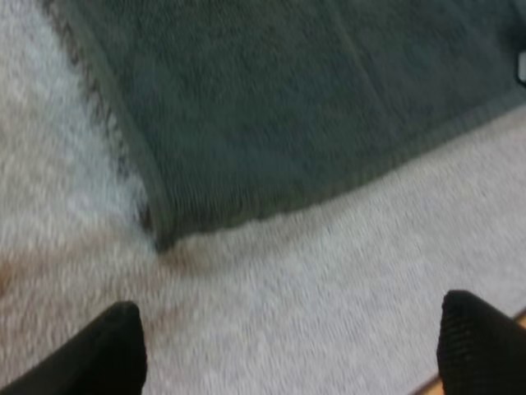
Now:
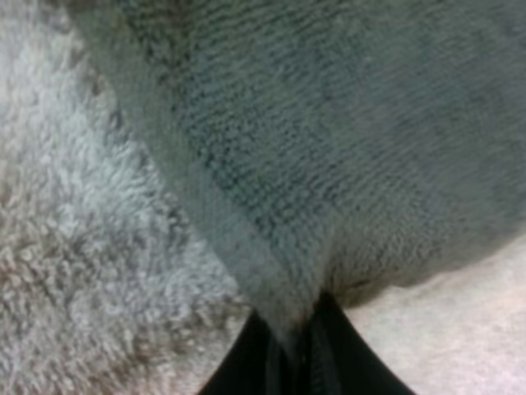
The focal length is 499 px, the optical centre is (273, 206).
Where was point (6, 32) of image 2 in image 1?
[51, 70]
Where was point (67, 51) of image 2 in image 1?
[76, 80]
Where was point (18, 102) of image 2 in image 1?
[52, 99]
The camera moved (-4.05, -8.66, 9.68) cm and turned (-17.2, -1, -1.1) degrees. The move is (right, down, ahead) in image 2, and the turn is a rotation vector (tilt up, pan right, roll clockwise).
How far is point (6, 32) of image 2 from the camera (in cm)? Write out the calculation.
Match in image 1: (51, 70)
Lens distortion: small
Without the rotation = (51, 70) rotated by (17.2, 1, 1.1) degrees = (35, -114)
Parallax in y = -114 − 32 = -146 px
Pixels from centre = -114 − 206 = -320 px
Depth = (focal length × move down − pixels from centre × move ahead) / parallax = (499 × (-8.66) − (-320) × 9.68) / (-146) = (-4321.34 − (-3097.6)) / (-146) = -1223.74 / (-146) = 8.4 cm
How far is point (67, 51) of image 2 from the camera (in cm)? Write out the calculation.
Match in image 1: (76, 80)
Lens distortion: small
Without the rotation = (76, 80) rotated by (17.2, 1, 1.1) degrees = (64, -101)
Parallax in y = -101 − 51 = -152 px
Pixels from centre = -101 − 206 = -307 px
Depth = (focal length × move down − pixels from centre × move ahead) / parallax = (499 × (-8.66) − (-307) × 9.68) / (-152) = (-4321.34 − (-2971.76)) / (-152) = -1349.58 / (-152) = 8.9 cm
